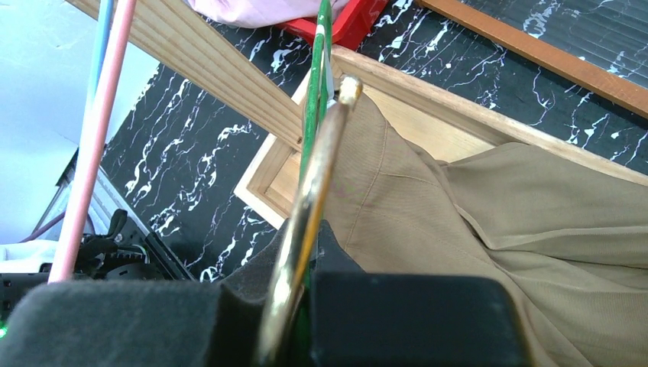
1. Straight-line distance, the point at (x=544, y=148) to the point at (x=258, y=79) in cm? Answer in JSON.
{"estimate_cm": 28.3}
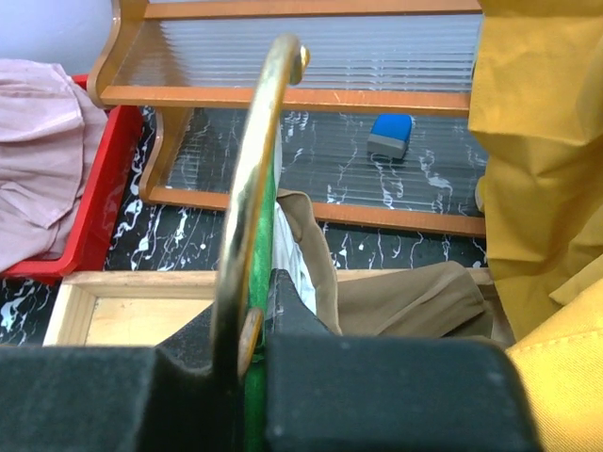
2. Straight-line distance, the point at (x=68, y=329) to the point at (x=136, y=252) in cm? Answer in JSON.
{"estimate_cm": 11.8}
